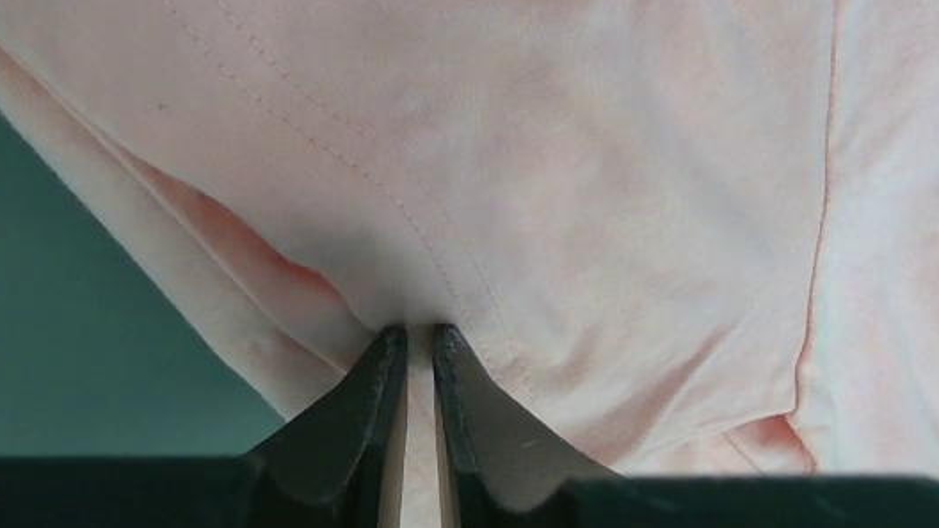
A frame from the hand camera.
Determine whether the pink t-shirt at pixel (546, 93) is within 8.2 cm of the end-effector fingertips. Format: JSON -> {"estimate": true}
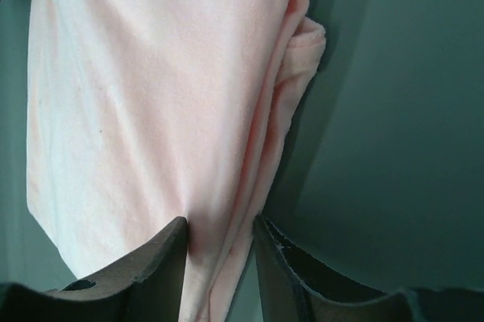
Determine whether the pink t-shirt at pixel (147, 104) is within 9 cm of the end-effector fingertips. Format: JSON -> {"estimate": true}
